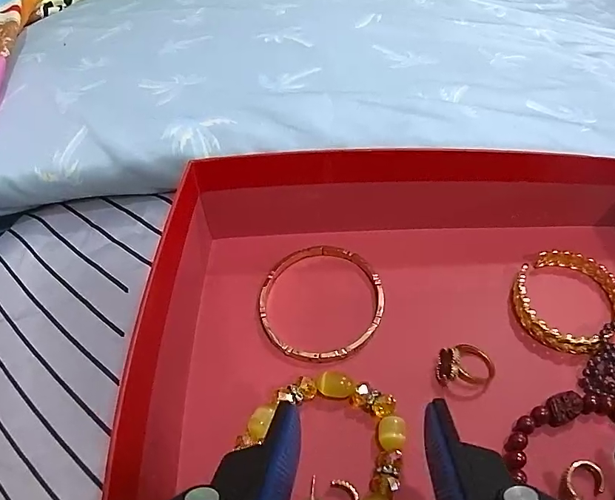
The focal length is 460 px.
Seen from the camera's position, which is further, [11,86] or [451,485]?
[11,86]

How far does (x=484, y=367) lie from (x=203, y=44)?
0.323m

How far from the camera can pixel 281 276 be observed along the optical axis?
0.211m

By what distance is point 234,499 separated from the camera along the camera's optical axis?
3.03 inches

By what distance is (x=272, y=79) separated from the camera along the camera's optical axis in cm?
28.5

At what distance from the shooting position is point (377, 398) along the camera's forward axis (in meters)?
0.159

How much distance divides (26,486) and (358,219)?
0.197m

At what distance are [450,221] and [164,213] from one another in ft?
0.511

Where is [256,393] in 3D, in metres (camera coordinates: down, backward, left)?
(0.055, -0.170, 0.021)

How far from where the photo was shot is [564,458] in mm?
138

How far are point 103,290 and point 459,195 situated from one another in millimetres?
184

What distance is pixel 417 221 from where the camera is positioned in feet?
0.733

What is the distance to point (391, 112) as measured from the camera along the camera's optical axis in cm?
25.1

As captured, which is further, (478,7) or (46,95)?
(478,7)

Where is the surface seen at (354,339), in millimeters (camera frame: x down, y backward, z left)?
(37, -185, -19)

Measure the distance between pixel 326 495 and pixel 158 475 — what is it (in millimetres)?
58

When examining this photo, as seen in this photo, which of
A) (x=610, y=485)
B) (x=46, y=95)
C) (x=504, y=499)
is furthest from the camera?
(x=46, y=95)

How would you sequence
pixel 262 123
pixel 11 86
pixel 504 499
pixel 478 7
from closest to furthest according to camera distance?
pixel 504 499
pixel 262 123
pixel 11 86
pixel 478 7

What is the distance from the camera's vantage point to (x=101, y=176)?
0.241 m

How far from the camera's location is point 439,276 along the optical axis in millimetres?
205

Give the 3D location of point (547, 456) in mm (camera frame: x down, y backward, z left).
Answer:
(76, -139, -88)

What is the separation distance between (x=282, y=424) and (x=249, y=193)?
0.130 metres

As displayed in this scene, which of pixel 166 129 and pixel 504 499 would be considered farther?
pixel 166 129
